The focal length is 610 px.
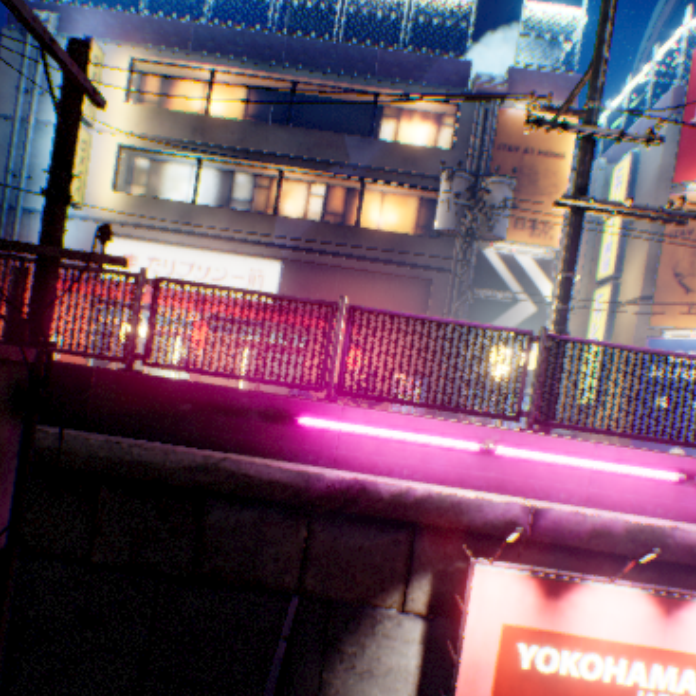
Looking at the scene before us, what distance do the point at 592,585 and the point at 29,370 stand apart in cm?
559

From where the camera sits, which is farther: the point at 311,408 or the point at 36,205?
the point at 36,205

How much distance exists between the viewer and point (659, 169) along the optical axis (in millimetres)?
20941

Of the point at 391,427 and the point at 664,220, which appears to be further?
the point at 664,220

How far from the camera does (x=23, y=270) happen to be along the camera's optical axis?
214 inches

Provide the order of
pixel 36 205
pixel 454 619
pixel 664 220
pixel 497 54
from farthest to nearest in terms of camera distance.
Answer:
pixel 497 54 → pixel 36 205 → pixel 664 220 → pixel 454 619

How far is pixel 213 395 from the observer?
7204mm

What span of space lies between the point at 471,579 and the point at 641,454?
2.68 meters

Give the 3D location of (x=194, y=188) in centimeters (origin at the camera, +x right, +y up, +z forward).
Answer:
(-527, 530, 2119)

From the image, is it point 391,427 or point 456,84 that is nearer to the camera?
point 391,427

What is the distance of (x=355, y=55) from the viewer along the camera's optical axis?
70.1 feet

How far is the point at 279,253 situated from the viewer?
20.8 meters

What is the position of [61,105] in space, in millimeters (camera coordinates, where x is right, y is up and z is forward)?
(-2593, 2151, 5653)

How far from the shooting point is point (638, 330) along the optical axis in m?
20.4

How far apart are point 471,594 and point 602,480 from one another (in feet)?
7.37

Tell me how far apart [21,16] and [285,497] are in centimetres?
481

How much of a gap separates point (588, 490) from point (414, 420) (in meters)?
2.22

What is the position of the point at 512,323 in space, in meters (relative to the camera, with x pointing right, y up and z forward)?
(5.43, 0.70, 20.37)

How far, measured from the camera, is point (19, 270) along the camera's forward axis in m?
5.41

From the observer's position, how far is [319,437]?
716cm

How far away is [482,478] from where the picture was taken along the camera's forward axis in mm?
7109

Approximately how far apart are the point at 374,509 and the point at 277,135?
17239mm

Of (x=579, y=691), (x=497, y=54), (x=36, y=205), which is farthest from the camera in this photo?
(x=497, y=54)
